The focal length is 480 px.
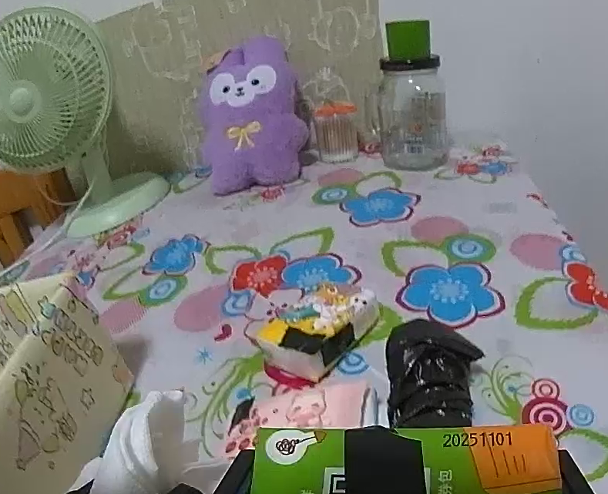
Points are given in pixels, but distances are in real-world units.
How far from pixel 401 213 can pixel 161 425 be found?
1.256 ft

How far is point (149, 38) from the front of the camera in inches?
26.37

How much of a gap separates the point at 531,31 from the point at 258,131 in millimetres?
416

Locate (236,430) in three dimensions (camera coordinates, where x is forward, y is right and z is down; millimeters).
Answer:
(266, -43, 106)

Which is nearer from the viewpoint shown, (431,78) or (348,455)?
(348,455)

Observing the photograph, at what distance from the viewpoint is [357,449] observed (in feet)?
0.32

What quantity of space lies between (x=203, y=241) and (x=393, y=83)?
0.28 metres

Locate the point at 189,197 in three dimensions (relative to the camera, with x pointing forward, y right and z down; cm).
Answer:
(64.6, -15.9, -7.1)

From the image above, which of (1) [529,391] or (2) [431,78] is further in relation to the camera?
(2) [431,78]

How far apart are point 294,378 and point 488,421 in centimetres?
12.7

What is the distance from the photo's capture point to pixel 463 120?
679 mm

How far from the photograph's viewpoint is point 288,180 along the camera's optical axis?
0.61 meters

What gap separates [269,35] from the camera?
656 mm

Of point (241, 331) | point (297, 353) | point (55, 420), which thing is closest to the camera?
point (55, 420)

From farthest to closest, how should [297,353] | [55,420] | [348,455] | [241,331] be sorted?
[241,331] > [297,353] > [55,420] > [348,455]

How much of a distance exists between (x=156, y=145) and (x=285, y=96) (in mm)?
261

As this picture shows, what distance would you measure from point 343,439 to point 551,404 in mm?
195

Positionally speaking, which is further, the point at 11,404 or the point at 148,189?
the point at 148,189

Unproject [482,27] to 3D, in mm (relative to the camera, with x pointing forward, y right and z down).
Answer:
(608, 238, -332)

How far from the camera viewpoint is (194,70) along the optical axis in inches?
27.22

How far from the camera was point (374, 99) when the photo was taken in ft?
2.25

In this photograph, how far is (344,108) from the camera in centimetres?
58.8

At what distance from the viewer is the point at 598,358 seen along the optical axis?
0.843 ft
